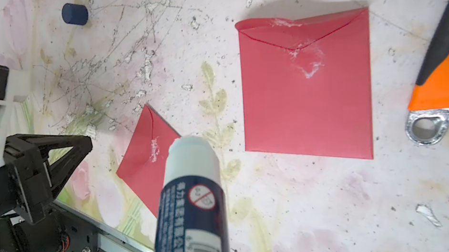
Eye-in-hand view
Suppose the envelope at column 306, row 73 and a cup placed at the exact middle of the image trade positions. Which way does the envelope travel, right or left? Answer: left
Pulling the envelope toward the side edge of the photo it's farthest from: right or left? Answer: left
